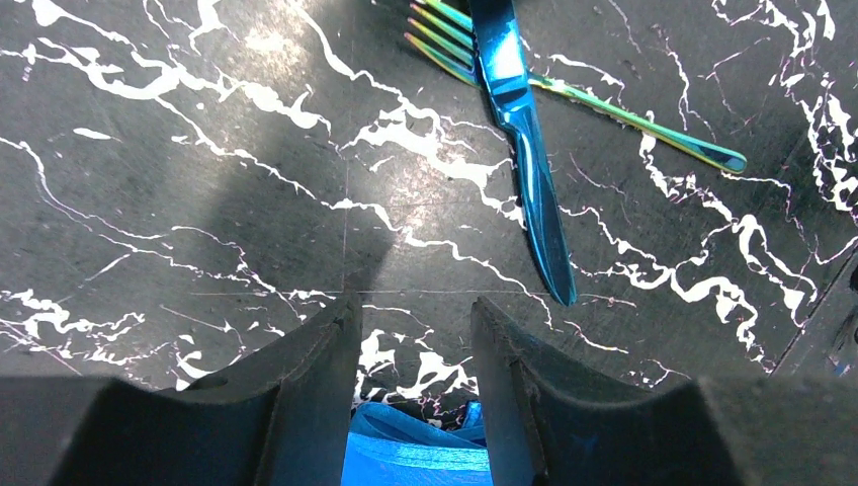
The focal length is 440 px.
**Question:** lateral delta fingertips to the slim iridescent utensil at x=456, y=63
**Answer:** Around 1.8 cm right.

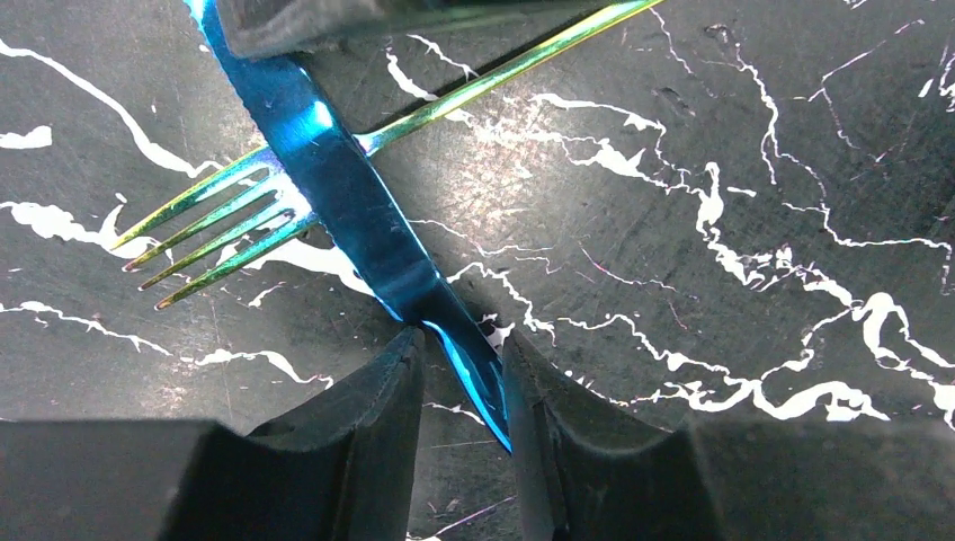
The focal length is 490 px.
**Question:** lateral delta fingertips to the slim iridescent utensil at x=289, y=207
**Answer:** Around 4.5 cm left.

